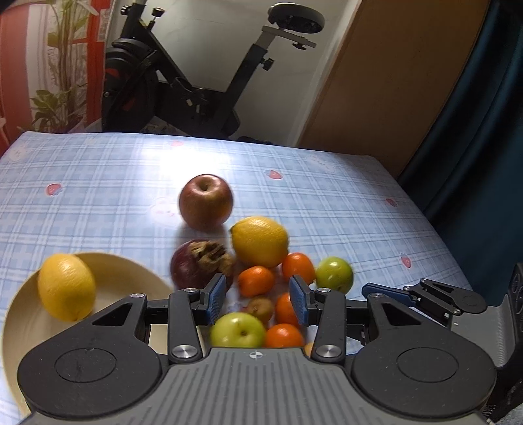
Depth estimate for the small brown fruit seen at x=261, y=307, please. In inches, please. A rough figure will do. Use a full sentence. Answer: The camera sees the small brown fruit seen at x=261, y=307 at a depth of 9 inches.
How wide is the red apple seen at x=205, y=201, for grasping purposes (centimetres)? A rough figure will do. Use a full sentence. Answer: A grasp on the red apple seen at x=205, y=201 requires a jaw opening of about 6 centimetres.
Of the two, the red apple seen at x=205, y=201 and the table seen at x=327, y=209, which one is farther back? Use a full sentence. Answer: Between the red apple seen at x=205, y=201 and the table seen at x=327, y=209, the object deeper in the scene is the table.
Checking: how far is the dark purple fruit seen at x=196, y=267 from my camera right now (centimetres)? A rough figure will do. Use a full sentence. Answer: Looking through the camera, the dark purple fruit seen at x=196, y=267 is about 19 centimetres away.
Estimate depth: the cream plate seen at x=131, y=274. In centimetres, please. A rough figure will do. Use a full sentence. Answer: The cream plate seen at x=131, y=274 is at a depth of 20 centimetres.
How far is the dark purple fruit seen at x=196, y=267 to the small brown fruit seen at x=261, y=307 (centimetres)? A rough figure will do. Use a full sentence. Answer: The segment joining the dark purple fruit seen at x=196, y=267 and the small brown fruit seen at x=261, y=307 has a length of 7 centimetres.
